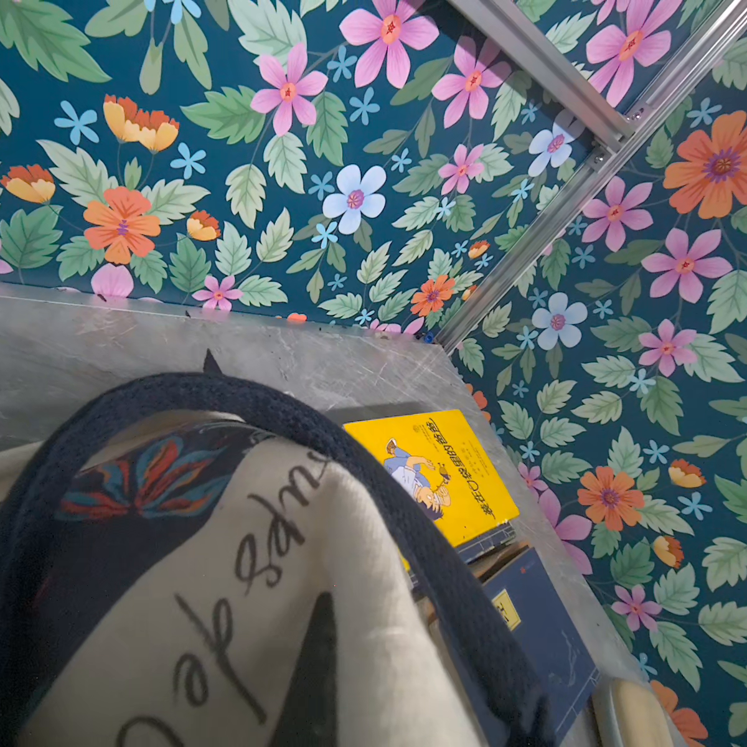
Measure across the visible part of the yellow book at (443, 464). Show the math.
True span ≈ 16.0 cm
Edges: (399, 416), (499, 525)
Span in the image = √((499 - 399)² + (525 - 416)²) = 148 px
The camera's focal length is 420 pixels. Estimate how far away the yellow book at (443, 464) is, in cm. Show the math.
Depth = focal length × true span / span in the image = 420 × 16.0 / 148 = 45.4 cm
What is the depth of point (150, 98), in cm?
36.4
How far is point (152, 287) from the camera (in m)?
0.496
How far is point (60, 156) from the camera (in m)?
0.368
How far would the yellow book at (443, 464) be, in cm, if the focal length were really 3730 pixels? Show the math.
Depth = focal length × true span / span in the image = 3730 × 16.0 / 148 = 403.2 cm
